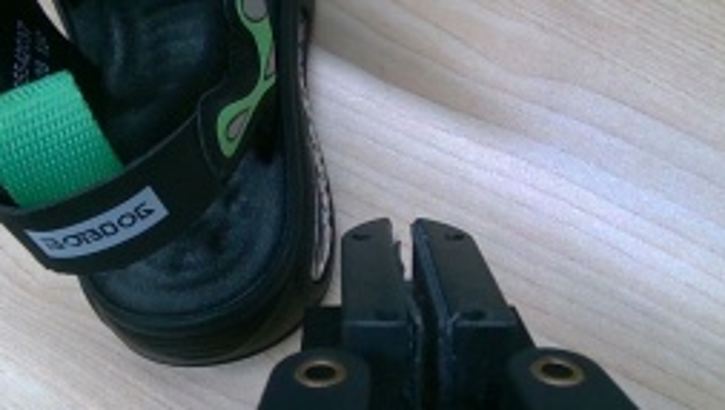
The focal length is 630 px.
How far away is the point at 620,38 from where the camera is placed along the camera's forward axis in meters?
0.203

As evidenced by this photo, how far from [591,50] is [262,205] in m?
0.118

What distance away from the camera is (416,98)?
202 mm

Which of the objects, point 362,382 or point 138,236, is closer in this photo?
point 362,382

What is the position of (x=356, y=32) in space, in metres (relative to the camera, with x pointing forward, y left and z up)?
(0.209, 0.002, 0.057)

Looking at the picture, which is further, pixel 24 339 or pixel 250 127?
pixel 24 339

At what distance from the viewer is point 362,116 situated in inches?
7.92

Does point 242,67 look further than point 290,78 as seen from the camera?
No

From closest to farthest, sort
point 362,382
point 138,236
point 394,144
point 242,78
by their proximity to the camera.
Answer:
point 362,382 → point 138,236 → point 242,78 → point 394,144

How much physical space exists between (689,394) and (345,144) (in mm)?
123

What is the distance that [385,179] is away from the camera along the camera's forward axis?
0.639 ft

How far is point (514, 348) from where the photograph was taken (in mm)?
77

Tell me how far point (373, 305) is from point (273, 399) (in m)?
0.021

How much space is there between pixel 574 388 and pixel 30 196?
3.65 inches

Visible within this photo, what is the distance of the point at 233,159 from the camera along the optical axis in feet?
0.445

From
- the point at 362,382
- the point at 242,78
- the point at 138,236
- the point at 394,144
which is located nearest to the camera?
the point at 362,382

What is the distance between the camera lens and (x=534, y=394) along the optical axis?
0.066 meters

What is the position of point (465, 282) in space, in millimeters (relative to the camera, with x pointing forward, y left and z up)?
(87, -14, -11)

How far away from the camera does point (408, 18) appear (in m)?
0.210

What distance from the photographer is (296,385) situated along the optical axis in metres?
0.068

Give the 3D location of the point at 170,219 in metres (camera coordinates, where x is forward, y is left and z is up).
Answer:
(0.123, 0.038, -0.003)

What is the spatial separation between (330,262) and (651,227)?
95 millimetres
